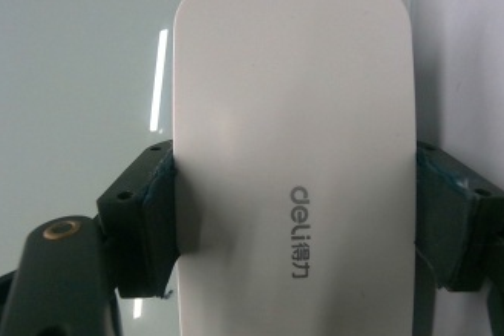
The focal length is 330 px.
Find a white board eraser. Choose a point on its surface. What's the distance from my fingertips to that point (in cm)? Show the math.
Where the fingertips would meet: at (287, 169), depth ≈ 10.8 cm
White board eraser: at (293, 94), depth ≈ 8.7 cm
Forward = object depth - fingertip depth = 8.7 - 10.8 = -2.1 cm
Right of the fingertips ≈ 0.1 cm
Down from the fingertips ≈ -1.9 cm
Total distance = √(forward² + right² + down²) = √((-2.1)² + 0.1² + (-1.9)²) = 2.8 cm
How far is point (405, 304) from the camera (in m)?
0.090
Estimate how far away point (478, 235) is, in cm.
6.9
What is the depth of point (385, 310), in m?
0.089
